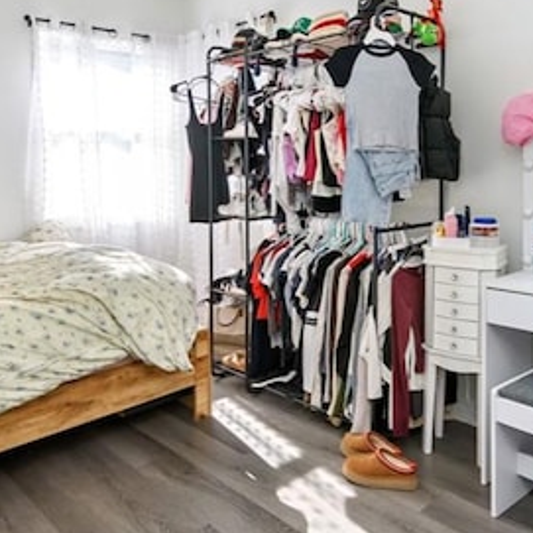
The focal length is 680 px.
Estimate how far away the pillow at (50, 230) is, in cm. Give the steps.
Edges: (22, 235), (72, 233)
Physical size ≈ 30.7 cm
Apparent size = sqrt((72 - 22)^2 + (235 - 233)^2) = 50 px
Depth = focal length * physical size / apparent size = 680 * 30.7 / 50 = 417.5 cm
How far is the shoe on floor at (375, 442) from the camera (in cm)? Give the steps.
Edges: (341, 449), (401, 449)
Physical size ≈ 25.5 cm
Apparent size = 401 - 341 = 60 px
Depth = focal length * physical size / apparent size = 680 * 25.5 / 60 = 289.0 cm
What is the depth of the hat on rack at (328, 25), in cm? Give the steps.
Edges: (307, 29), (348, 21)
Physical size ≈ 19.4 cm
Apparent size = sqrt((348 - 307)^2 + (29 - 21)^2) = 42 px
Depth = focal length * physical size / apparent size = 680 * 19.4 / 42 = 314.1 cm
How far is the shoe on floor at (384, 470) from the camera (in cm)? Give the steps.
Edges: (341, 466), (417, 473)
Physical size ≈ 30.1 cm
Apparent size = sqrt((417 - 341)^2 + (473 - 466)^2) = 76 px
Depth = focal length * physical size / apparent size = 680 * 30.1 / 76 = 269.3 cm
